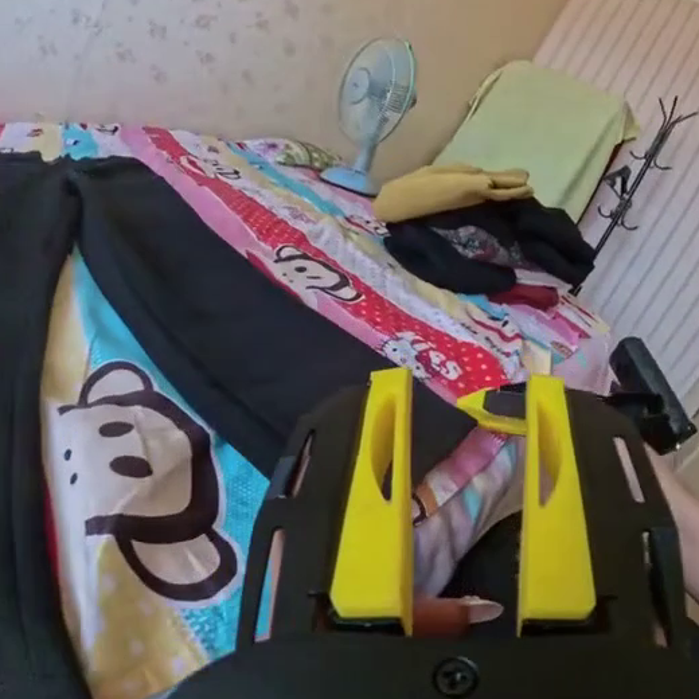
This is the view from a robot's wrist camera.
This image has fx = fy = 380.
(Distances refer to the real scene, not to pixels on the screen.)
Input: Based on this photo, what's the distance between point (270,308) and point (395,58)? A rough figure will do.
Output: about 4 feet
Input: What is the depth value of point (523,127)? A rough figure will do.
Output: about 6 feet
Input: Where in the image can you see the small fan?
Output: (377,88)
Input: Where in the image can you see a cartoon bedspread?
Output: (145,476)
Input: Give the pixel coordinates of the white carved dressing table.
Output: no white carved dressing table visible
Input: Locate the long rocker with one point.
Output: not in view
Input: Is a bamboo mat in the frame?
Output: no
